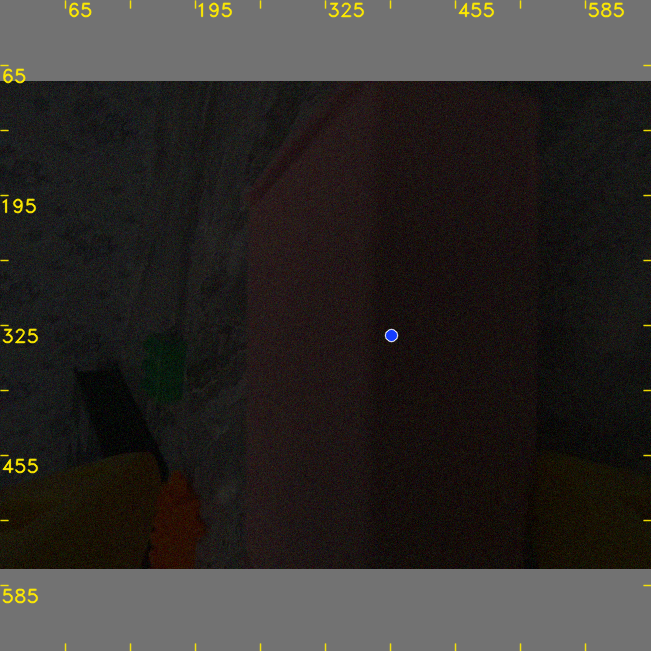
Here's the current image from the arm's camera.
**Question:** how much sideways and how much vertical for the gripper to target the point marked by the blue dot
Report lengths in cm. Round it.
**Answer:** Move 1cm to the right and 4cm up.

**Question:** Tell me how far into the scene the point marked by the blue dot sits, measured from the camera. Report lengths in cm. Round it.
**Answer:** I'd estimate 7cm.

